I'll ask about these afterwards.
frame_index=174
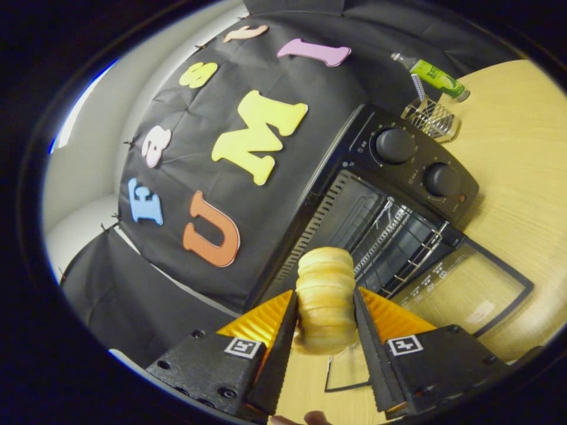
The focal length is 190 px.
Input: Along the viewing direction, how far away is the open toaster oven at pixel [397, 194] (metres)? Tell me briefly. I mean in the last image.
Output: Somewhere near 0.153 meters.
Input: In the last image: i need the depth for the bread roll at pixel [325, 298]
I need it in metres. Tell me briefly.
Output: 0.118 meters.
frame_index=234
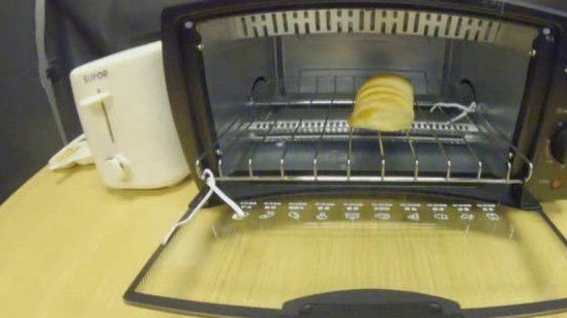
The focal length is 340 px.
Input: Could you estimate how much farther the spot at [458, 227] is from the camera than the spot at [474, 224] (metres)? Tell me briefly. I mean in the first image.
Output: Just about 0.025 meters.
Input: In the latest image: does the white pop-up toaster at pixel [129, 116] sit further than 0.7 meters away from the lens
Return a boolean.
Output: False
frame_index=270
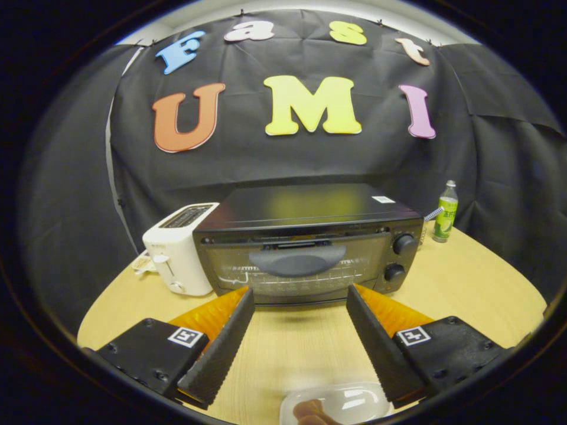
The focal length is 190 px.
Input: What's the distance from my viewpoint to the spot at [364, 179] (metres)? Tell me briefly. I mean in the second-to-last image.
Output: 0.256 meters, roughly.
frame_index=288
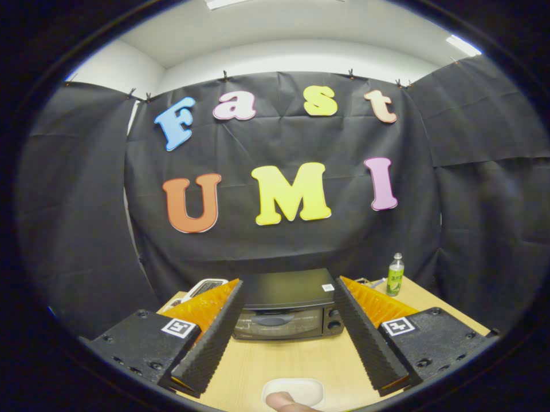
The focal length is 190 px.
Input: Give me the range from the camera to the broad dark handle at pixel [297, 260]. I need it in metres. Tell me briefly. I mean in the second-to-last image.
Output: Approximately 0.209 meters.
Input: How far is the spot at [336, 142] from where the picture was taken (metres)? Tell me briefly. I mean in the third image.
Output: Depth: 0.612 meters.
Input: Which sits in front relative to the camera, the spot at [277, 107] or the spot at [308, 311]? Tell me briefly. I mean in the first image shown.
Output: It's the spot at [308, 311].
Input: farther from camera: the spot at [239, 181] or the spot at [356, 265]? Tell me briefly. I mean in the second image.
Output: The spot at [239, 181] is deeper.
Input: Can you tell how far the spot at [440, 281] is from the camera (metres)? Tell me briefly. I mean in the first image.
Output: I'd estimate 0.152 meters.
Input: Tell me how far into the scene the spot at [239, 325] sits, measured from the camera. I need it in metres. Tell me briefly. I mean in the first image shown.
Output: Estimated at 0.090 meters.
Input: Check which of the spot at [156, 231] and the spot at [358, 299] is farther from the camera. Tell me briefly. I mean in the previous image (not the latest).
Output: The spot at [156, 231] is deeper.
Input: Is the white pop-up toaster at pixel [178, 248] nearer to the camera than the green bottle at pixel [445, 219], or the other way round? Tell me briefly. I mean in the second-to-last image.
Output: I'd say the white pop-up toaster.
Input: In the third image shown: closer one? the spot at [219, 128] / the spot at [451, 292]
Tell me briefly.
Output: I'd say the spot at [451, 292].
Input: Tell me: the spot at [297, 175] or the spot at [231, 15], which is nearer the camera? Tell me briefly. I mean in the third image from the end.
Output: The spot at [231, 15], I think.
